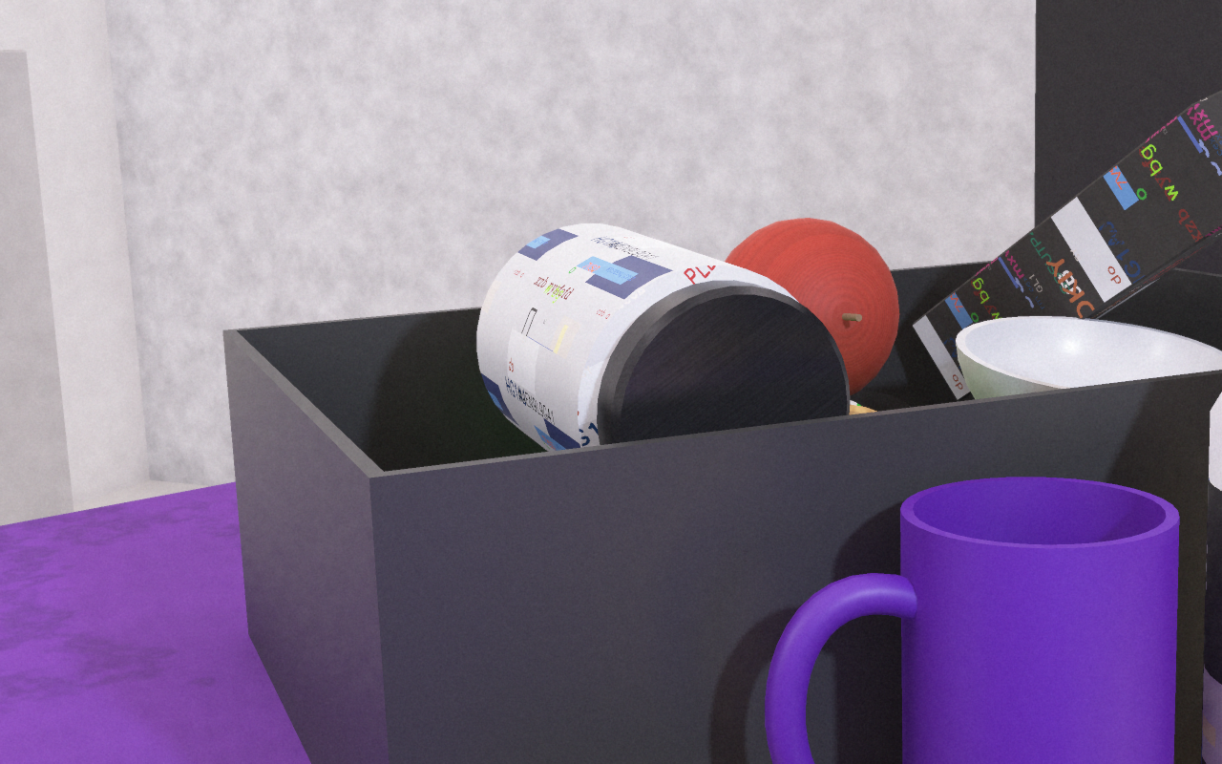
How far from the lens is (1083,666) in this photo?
385 mm

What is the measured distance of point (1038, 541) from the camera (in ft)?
1.454

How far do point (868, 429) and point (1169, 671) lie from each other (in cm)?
9.5

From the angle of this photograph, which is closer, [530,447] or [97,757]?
[97,757]

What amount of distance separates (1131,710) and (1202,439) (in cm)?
11.4

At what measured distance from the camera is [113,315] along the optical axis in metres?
4.012

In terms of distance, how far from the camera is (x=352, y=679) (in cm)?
44.3

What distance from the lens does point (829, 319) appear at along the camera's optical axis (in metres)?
0.590

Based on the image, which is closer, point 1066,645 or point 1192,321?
point 1066,645

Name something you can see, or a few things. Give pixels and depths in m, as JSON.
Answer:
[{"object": "jar", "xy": [647, 343], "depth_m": 0.438}]

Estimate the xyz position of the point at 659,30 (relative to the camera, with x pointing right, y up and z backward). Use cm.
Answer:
(9.5, 69.0, -330.1)

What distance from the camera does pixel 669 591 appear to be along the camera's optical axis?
0.425 m

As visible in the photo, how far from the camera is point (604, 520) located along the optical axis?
0.416 m

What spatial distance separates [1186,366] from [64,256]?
3591 millimetres

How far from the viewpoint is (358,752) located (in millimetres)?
446

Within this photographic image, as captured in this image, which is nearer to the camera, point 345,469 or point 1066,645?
point 1066,645

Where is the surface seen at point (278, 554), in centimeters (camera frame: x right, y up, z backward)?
(-10.9, -5.7, -55.3)

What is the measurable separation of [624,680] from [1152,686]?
0.127 m
